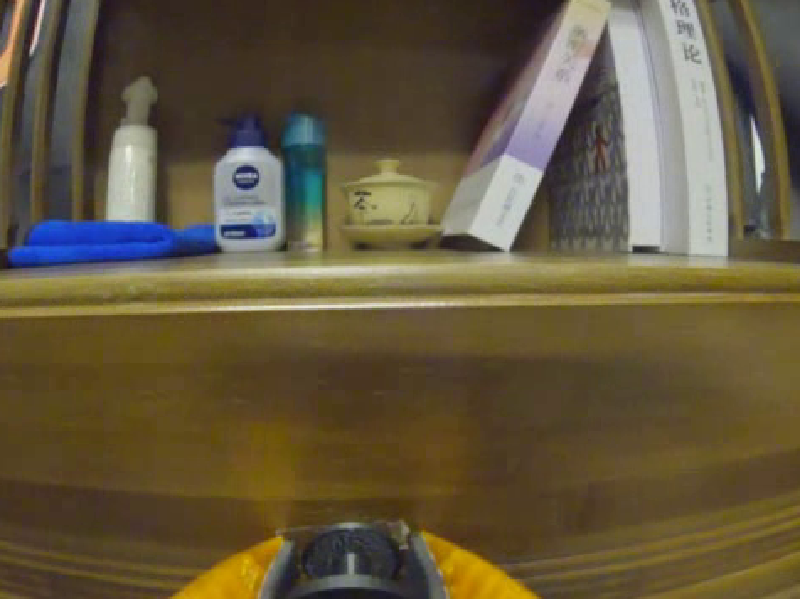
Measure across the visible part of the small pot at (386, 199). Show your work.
Physical size ≈ 7.1 cm
Edge pixels: (344, 191), (432, 191)
Size in pixels = 432 - 344 = 88 px
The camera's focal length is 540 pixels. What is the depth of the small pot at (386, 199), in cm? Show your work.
Distance = focal length * physical size / size in pixels = 540 * 7.1 / 88 = 43.6 cm
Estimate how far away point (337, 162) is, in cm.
49.5
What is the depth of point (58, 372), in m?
0.159
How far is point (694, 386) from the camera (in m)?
0.164
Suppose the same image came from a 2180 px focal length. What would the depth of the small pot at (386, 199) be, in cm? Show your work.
Distance = focal length * physical size / size in pixels = 2180 * 7.1 / 88 = 175.9 cm
